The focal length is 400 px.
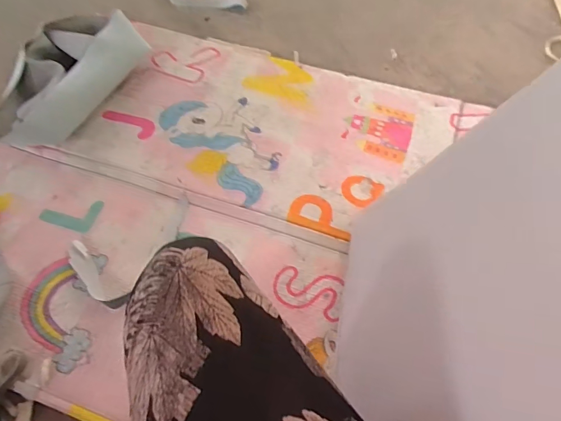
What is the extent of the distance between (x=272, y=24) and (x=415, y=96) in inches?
15.78

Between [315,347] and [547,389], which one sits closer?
[547,389]

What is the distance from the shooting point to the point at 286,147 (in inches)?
31.56

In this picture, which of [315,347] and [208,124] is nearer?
[315,347]

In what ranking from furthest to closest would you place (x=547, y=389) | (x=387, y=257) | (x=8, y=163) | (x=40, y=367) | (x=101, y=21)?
1. (x=101, y=21)
2. (x=8, y=163)
3. (x=40, y=367)
4. (x=387, y=257)
5. (x=547, y=389)

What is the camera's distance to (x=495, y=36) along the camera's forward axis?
976 millimetres

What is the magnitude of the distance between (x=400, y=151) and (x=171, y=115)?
474mm

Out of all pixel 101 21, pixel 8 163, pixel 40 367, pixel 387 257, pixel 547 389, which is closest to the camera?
pixel 547 389

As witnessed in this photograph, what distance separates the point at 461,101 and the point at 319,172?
35.4cm

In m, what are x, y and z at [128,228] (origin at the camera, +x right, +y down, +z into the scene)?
(-0.283, 0.034, 0.751)

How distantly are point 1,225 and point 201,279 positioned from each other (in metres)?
0.651

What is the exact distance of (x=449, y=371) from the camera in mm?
397

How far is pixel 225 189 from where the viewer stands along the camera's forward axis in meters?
0.774

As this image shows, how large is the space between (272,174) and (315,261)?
0.189 metres

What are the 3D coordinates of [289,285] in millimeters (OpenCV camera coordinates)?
(15, 131, 702)

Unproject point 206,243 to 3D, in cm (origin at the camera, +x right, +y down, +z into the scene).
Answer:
(-7.2, 3.2, 39.1)

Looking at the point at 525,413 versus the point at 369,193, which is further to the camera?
the point at 369,193

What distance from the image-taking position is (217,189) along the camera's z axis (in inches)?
30.53

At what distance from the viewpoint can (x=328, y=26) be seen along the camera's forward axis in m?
1.009

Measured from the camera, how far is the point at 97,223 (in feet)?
2.537

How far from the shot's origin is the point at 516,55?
0.928 meters

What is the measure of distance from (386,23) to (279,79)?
13.78 inches

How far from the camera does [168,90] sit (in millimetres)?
875
